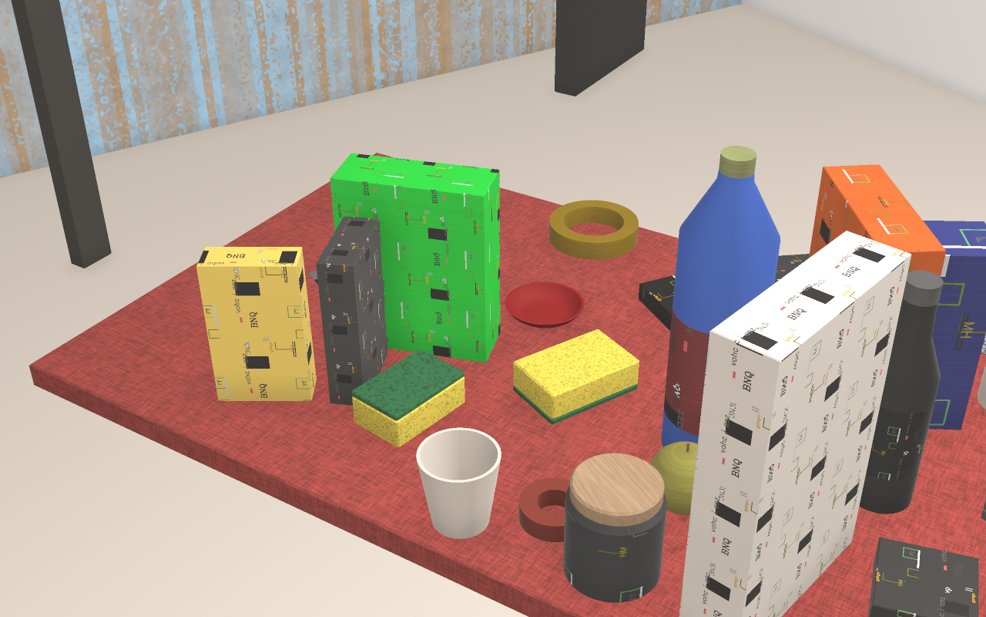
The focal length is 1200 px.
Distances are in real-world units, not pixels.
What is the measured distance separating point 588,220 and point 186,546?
1.169 metres

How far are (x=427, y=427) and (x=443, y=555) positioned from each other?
17.6 centimetres

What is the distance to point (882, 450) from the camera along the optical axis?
41.72 inches

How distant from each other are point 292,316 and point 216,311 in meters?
0.075

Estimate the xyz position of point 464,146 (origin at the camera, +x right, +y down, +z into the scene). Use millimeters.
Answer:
(-88, -507, 3778)

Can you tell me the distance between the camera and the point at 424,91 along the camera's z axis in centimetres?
415.7

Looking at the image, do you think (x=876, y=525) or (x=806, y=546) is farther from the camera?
(x=876, y=525)

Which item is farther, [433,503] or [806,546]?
[433,503]

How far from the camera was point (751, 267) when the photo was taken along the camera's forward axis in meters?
1.026

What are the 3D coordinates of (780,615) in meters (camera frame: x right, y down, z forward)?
(0.236, 0.251, 0.988)

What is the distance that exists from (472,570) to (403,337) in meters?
0.339

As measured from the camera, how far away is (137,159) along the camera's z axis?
3.722 metres

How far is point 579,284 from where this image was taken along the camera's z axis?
1433mm

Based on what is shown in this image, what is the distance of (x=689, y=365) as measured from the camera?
3.590ft

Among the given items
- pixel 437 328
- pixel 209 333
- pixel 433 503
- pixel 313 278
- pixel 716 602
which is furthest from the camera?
pixel 313 278

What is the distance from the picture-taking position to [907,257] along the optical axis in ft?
2.954

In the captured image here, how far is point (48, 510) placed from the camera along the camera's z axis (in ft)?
7.822
